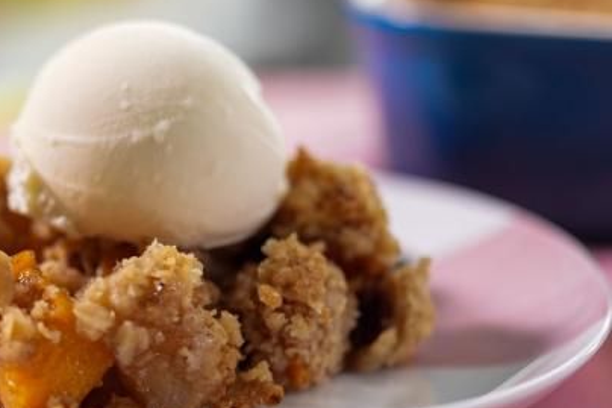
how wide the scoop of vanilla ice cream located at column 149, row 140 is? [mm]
57 mm
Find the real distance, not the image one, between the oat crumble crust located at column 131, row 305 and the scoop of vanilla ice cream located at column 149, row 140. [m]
0.056 m
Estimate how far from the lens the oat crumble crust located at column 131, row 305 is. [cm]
37.5 cm
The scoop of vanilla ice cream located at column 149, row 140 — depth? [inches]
16.5 in
